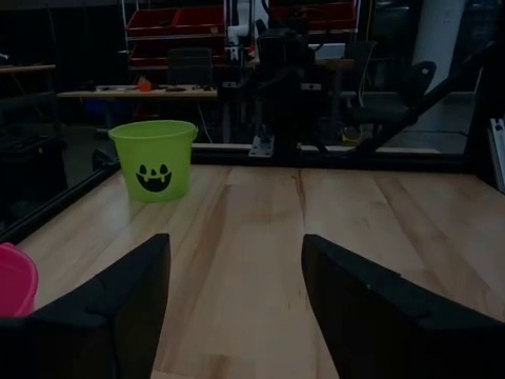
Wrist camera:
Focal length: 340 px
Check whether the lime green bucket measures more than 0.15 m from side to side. no
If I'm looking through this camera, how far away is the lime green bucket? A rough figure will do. Roughly 0.54 m from the viewpoint.
